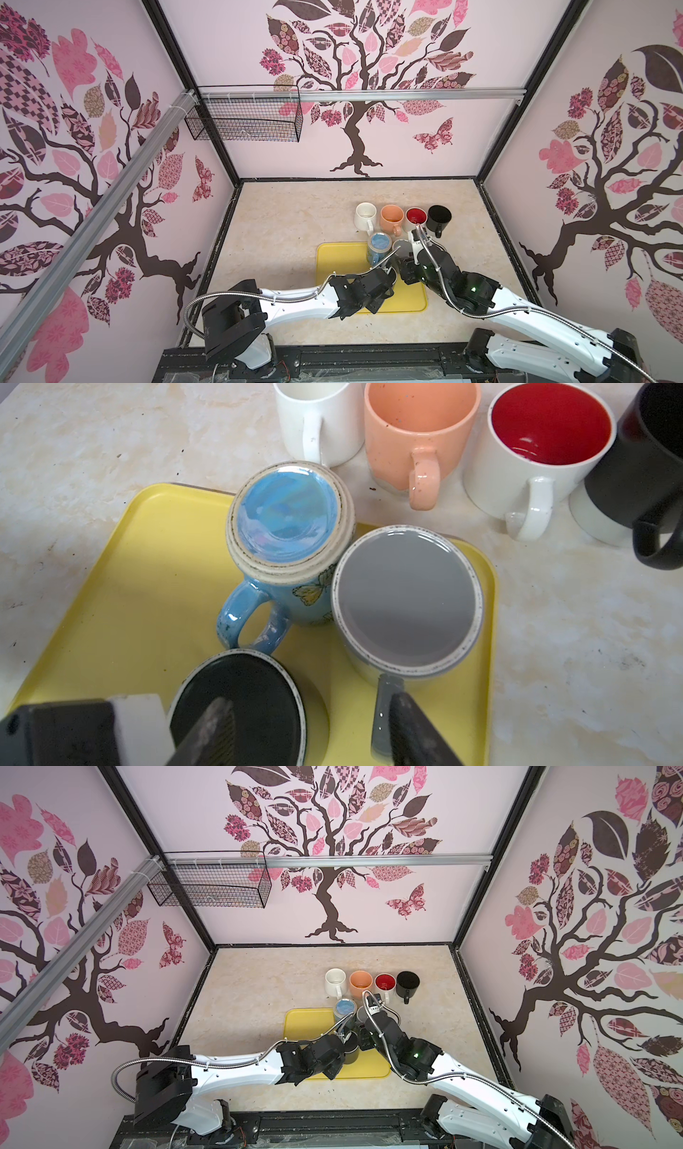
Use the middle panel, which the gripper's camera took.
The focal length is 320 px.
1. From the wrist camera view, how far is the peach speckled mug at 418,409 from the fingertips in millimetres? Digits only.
296
